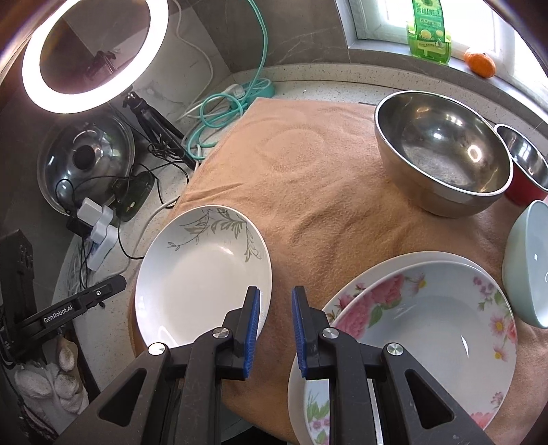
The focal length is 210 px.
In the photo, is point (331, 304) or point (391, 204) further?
point (391, 204)

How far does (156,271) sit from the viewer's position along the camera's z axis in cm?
23.4

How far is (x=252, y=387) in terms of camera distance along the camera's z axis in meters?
0.158

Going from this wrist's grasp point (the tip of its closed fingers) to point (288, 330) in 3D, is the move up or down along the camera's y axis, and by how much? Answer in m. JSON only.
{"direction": "down", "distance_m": 0.043}

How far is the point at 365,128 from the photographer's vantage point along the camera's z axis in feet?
0.783

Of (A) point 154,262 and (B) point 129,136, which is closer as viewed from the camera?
(A) point 154,262

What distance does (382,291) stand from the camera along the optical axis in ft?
0.420

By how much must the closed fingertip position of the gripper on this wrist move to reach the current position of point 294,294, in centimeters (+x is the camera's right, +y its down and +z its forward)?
(0.9, -0.6, -1.6)

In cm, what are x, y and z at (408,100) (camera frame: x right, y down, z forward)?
(14.1, -14.5, 15.5)

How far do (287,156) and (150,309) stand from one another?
0.255 meters

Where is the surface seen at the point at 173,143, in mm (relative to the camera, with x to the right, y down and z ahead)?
(-189, -174, 332)

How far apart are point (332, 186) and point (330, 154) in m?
0.050

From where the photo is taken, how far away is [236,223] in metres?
0.214

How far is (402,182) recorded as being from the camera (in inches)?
5.84

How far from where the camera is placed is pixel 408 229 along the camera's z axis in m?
0.169

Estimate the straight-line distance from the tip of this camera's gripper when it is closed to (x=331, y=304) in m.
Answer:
0.044

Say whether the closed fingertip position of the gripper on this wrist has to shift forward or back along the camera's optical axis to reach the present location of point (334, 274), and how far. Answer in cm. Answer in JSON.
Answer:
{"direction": "forward", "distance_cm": 5.2}

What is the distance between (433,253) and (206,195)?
26.9cm

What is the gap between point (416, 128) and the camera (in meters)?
0.162

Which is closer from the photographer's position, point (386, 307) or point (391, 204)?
point (386, 307)

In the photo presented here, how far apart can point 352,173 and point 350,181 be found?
0.043 feet

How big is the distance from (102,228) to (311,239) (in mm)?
447

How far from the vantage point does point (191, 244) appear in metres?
0.242

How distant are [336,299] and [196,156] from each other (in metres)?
0.353

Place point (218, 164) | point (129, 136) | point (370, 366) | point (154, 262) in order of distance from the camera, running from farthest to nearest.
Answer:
point (129, 136)
point (218, 164)
point (154, 262)
point (370, 366)

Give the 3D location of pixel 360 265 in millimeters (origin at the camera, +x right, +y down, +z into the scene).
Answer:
(75, 24, 175)

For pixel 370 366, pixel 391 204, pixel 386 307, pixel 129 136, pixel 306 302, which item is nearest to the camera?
pixel 370 366
